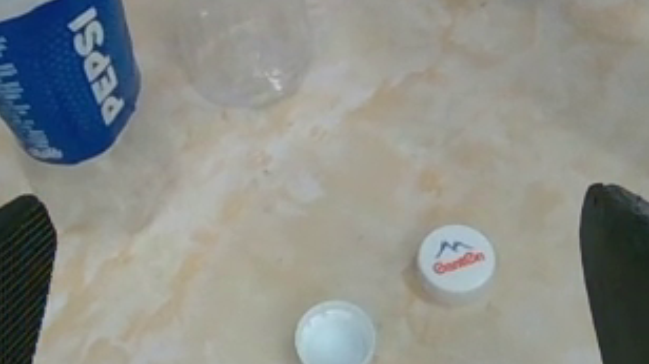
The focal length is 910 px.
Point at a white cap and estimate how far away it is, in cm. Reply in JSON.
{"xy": [456, 259], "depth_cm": 36.9}
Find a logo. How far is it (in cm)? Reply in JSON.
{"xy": [89, 32], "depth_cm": 31.5}
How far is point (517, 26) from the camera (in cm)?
45.8
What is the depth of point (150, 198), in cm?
41.3
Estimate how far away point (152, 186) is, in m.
0.416
